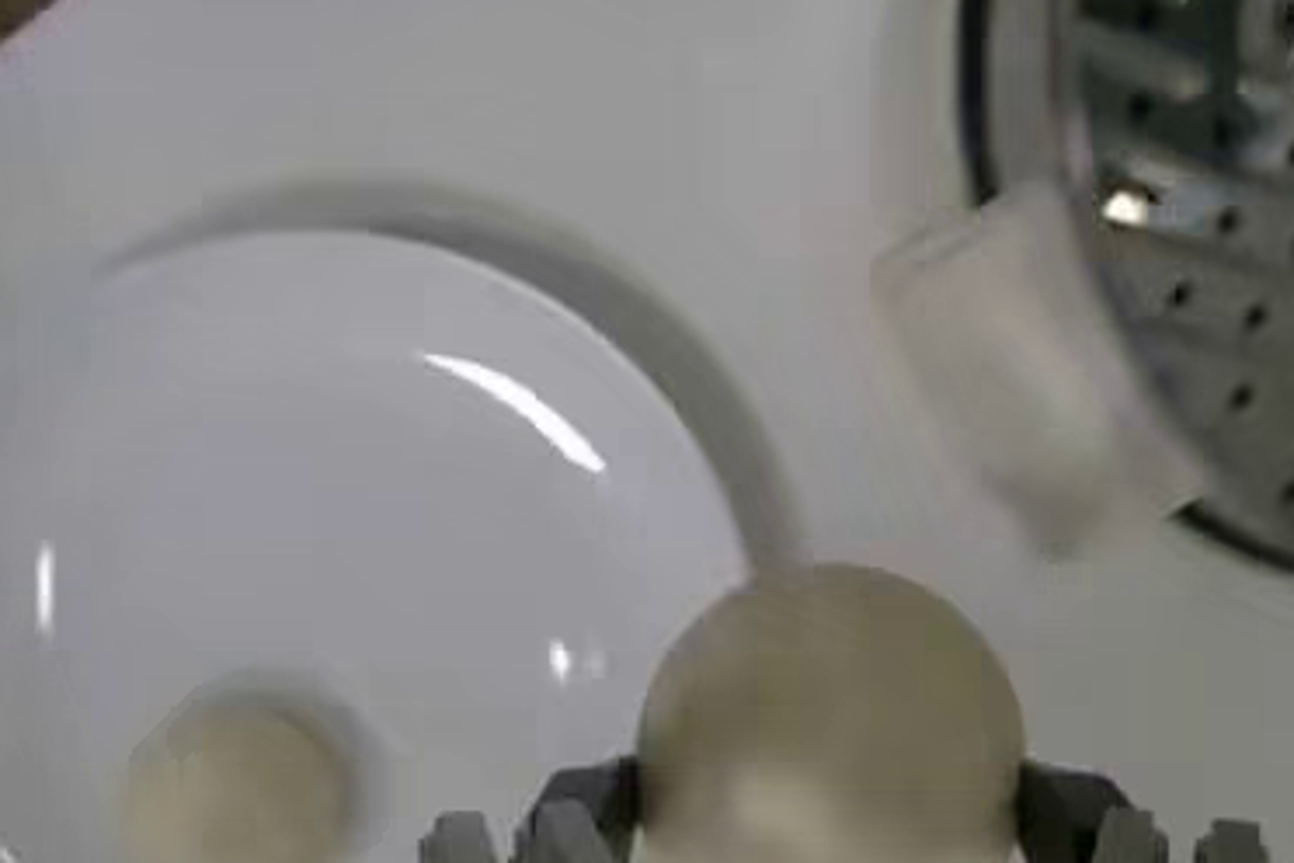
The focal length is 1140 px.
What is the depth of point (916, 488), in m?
0.479
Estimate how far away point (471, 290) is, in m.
0.427
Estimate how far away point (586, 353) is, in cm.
43.6
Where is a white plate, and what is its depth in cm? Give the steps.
Position in the image: (321, 481)
Endpoints: (1, 388), (501, 788)
Span in pixels = √((501 − 1)² + (788 − 388)²) = 640 px
Physical span ≈ 24.3 cm
Depth = focal length × physical span / span in pixels = 1140 × 24.3 / 640 = 43.3 cm
